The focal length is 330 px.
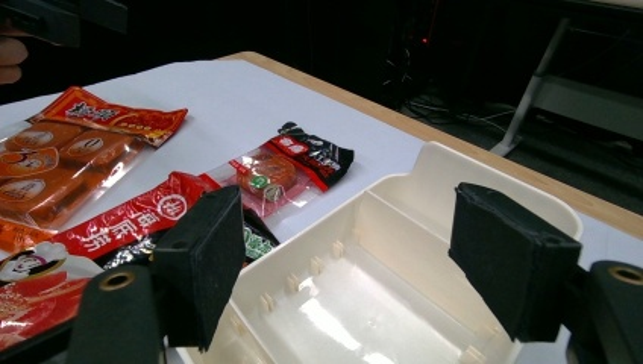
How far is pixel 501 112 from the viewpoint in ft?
6.235

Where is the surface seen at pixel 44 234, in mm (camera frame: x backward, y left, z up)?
(-284, 240, -45)

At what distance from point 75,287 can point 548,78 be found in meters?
1.742

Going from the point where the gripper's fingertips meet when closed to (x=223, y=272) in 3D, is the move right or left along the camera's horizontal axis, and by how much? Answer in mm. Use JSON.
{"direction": "left", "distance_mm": 33}

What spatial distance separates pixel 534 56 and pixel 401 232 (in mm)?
1932

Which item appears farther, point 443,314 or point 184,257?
point 443,314

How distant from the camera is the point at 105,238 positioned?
0.264m

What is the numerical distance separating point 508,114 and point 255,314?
6.661 feet

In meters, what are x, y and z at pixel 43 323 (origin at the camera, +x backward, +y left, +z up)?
(-0.195, 0.165, -0.084)

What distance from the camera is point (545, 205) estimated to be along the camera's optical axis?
22.5cm

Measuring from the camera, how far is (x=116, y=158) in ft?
1.204

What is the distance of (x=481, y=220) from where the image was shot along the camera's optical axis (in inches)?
3.28

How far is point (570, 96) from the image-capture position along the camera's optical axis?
1.398 meters

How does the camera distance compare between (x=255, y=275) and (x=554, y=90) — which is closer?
(x=255, y=275)

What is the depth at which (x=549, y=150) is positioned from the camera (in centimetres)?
166.7

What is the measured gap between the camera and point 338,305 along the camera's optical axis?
25.2 centimetres

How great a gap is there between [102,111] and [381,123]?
0.396 m

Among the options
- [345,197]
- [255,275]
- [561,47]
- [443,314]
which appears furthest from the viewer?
[561,47]

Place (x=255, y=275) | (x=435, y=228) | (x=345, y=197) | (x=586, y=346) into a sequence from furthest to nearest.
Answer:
(x=345, y=197) → (x=435, y=228) → (x=255, y=275) → (x=586, y=346)

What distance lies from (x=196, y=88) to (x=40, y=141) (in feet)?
0.750

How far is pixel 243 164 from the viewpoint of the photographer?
0.353 meters

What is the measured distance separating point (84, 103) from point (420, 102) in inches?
73.12

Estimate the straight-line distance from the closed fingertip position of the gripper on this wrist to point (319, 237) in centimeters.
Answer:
15.0

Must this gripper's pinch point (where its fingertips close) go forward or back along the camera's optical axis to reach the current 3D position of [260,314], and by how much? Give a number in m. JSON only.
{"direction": "forward", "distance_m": 0.125}

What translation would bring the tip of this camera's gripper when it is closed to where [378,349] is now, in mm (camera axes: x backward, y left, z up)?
(-115, -31, -107)

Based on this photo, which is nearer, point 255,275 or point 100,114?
point 255,275

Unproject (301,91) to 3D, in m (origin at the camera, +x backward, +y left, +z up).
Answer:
(-0.551, 0.032, 0.153)
